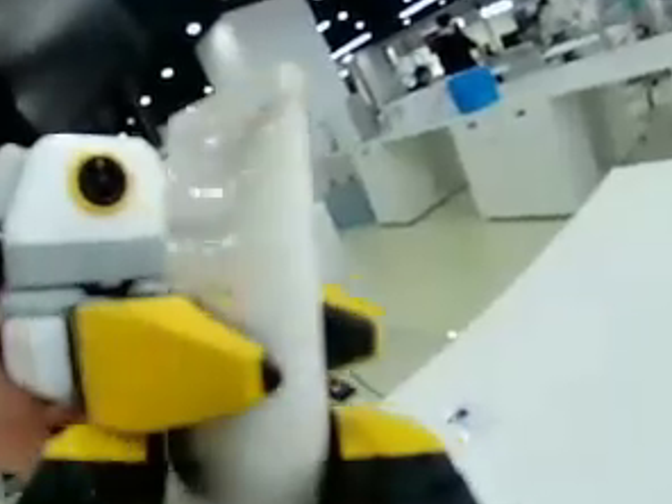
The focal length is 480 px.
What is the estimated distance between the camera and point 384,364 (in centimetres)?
205.9

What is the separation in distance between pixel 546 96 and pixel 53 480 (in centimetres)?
268.2

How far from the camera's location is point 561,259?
2.443ft

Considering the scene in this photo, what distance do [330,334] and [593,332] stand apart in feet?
1.827

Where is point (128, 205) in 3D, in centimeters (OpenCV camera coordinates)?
(-8.0, -1.7, 17.0)

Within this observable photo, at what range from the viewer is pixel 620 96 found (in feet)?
9.176

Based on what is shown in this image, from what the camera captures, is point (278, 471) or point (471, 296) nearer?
point (278, 471)

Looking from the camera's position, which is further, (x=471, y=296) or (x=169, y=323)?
(x=471, y=296)

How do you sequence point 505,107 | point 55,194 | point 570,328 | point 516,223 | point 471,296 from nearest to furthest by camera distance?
point 55,194 < point 570,328 < point 471,296 < point 505,107 < point 516,223

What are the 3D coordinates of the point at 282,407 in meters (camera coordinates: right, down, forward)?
(-0.009, 0.031, 0.089)

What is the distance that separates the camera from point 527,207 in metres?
2.765

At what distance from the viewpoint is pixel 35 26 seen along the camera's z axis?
497 millimetres

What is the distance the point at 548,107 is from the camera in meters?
2.322

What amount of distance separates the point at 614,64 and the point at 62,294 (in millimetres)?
2933

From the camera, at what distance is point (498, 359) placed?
59.2 cm

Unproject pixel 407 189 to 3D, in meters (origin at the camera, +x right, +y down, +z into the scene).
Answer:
(0.581, -0.490, 3.767)

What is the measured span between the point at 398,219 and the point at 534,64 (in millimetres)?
2262

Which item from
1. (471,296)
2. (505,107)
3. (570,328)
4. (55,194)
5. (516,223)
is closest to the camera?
(55,194)

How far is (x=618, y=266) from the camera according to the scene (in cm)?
63.6

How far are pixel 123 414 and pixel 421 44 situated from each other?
5.726m

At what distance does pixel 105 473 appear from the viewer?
3.00 inches

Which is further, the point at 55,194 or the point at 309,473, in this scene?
the point at 55,194

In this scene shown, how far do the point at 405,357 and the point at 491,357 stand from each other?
1.474 metres
